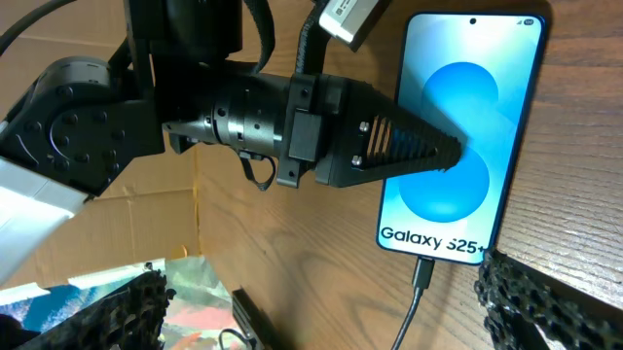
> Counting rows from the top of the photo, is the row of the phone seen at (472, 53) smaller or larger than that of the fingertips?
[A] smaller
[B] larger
A
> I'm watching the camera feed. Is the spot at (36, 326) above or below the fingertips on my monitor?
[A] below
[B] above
A
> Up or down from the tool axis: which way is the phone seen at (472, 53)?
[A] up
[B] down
A
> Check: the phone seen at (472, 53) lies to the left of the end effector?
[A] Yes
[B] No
B
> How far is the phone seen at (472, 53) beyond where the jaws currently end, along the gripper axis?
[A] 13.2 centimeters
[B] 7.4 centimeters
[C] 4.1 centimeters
A
